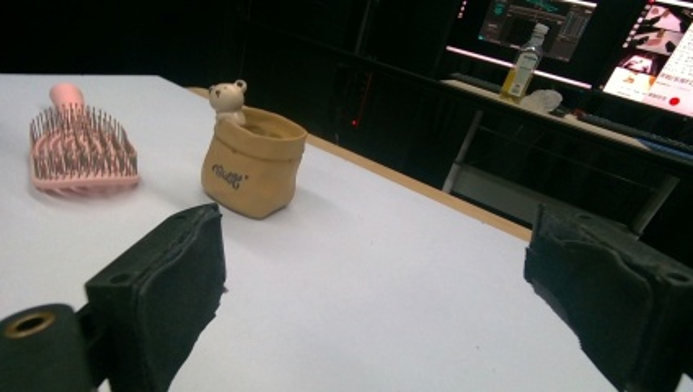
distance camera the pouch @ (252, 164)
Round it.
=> 11 inches
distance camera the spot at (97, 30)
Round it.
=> 42 inches
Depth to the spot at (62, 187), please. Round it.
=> 11 inches
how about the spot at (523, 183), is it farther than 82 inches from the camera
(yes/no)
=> No
